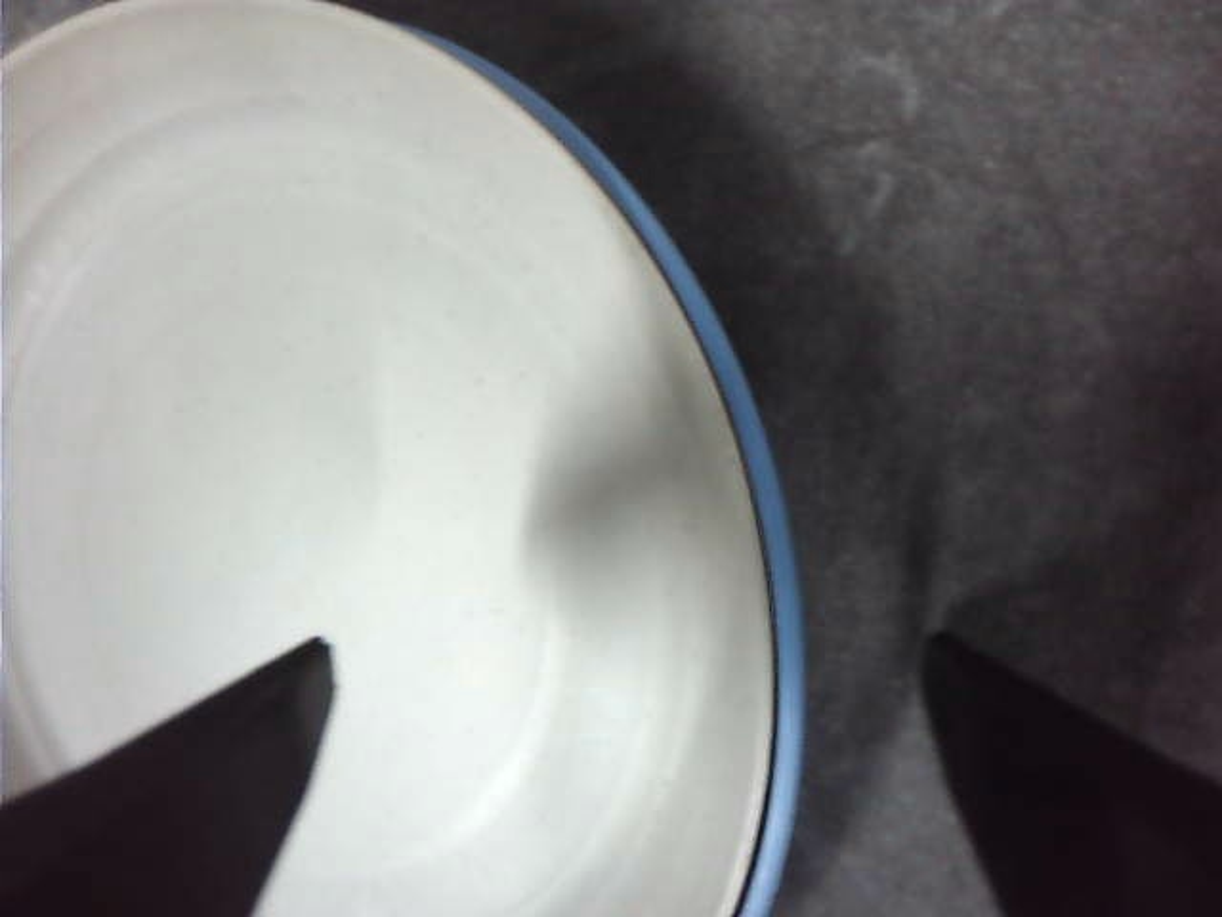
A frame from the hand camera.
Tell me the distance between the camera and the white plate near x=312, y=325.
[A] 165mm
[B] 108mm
[A]
